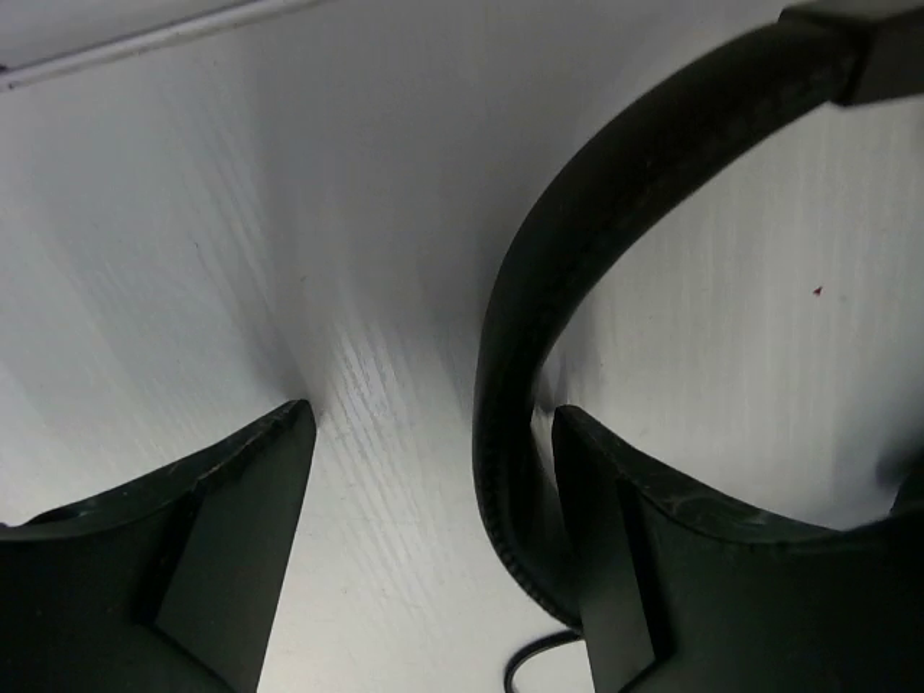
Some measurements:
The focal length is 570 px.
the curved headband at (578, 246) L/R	Right.
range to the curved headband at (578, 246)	8.8 cm.
